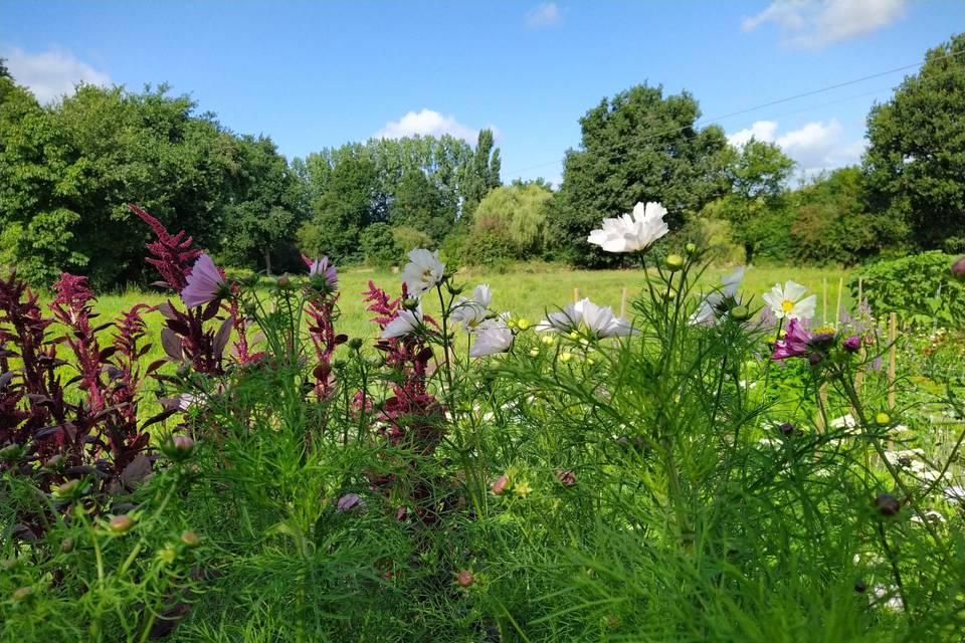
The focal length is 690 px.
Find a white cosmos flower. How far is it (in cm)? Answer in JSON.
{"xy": [588, 319], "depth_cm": 69.9}
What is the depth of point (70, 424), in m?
0.790
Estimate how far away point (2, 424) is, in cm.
77.6
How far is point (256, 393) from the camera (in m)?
0.687
